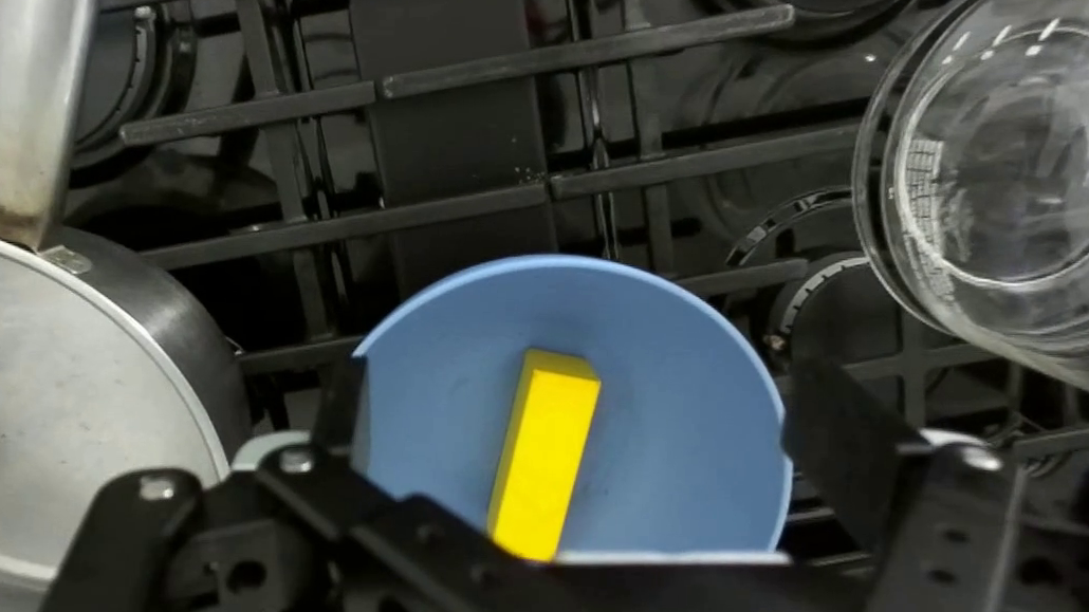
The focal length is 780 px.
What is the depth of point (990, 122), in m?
0.241
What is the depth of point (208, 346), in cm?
27.4
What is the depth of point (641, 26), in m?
0.301
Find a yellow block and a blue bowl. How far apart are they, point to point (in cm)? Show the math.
Yellow block: pixel (547, 449), depth ≈ 30.3 cm
Blue bowl: pixel (683, 418), depth ≈ 30.6 cm
Offset in the image plane ≈ 5.5 cm
Depth offset = 30.6 - 30.3 = 0.3 cm
Total distance = √(offset in the image plane² + depth offset²) = √(5.5² + 0.3²) = 5.5 cm
